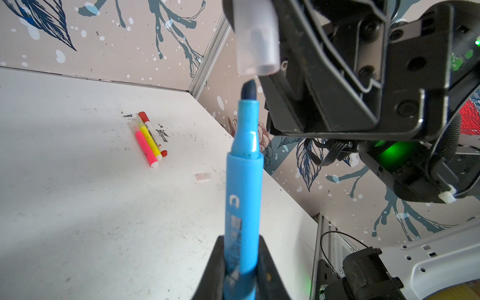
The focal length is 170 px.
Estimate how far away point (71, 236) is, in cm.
21.3
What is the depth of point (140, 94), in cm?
52.6
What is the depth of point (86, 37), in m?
0.42
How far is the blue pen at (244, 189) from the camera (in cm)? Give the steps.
Real span ≈ 1.3 cm
Edge pixels: (226, 189), (261, 190)
Span in the image = √((261 - 226)² + (190 - 189)²) = 35 px
Depth = focal length × real span / span in the image = 170 × 1.3 / 35 = 6.3 cm
